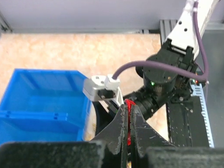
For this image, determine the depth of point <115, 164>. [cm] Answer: 4.6 centimetres, roughly.
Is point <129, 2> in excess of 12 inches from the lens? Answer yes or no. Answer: yes
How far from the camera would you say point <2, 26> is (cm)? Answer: The depth is 91.5 centimetres.
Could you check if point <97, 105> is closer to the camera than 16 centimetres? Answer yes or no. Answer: no
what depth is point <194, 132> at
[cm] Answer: Approximately 56.5 centimetres.
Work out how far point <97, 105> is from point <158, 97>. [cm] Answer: approx 11.6 centimetres
